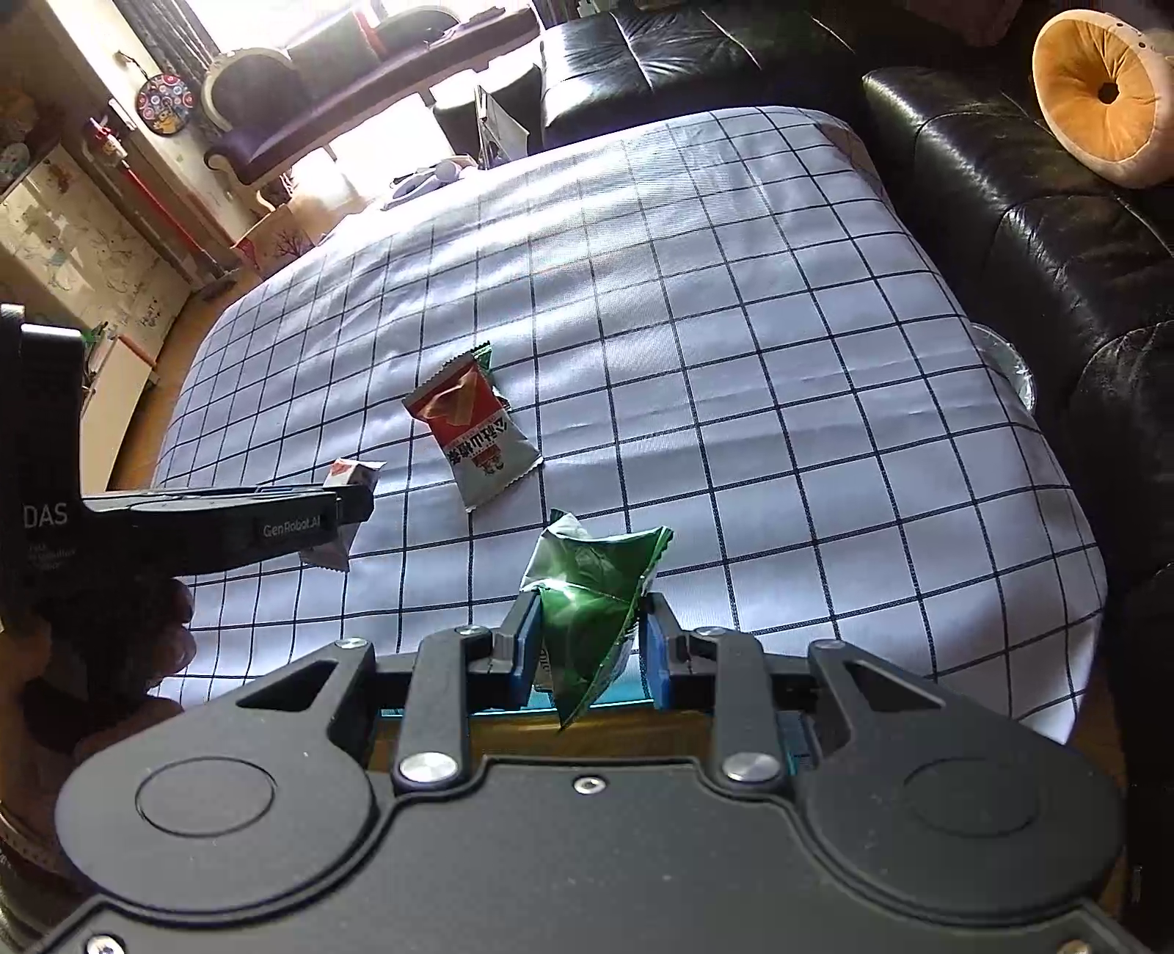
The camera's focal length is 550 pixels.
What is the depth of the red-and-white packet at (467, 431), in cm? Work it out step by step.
True span ≈ 4.0 cm
Edges: (441, 448), (505, 408)
Span in the image = √((505 − 441)² + (448 − 408)²) = 75 px
Depth = focal length × true span / span in the image = 550 × 4.0 / 75 = 29.3 cm
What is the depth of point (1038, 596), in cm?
18.2
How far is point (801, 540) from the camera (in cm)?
22.5
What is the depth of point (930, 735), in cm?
5.5
